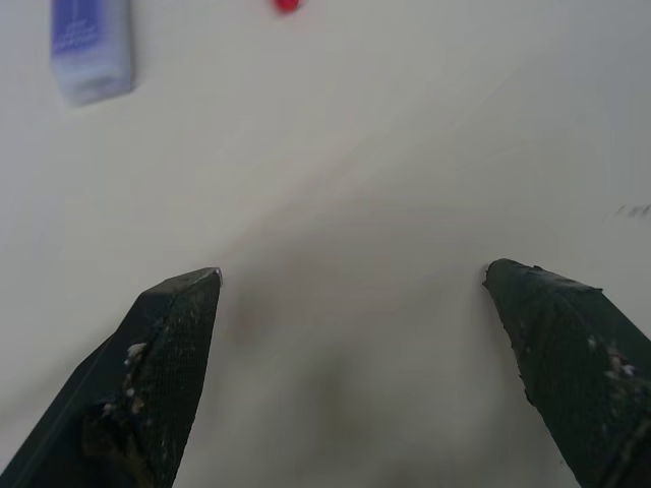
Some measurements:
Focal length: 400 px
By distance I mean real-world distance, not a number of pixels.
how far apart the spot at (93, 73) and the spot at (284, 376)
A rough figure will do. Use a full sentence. The spot at (93, 73) and the spot at (284, 376) are 122 millimetres apart.
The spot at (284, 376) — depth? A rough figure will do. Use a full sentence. The distance from the camera to the spot at (284, 376) is 105 millimetres.
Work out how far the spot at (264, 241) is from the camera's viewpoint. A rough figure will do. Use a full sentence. The estimated depth of the spot at (264, 241) from the camera is 119 millimetres.
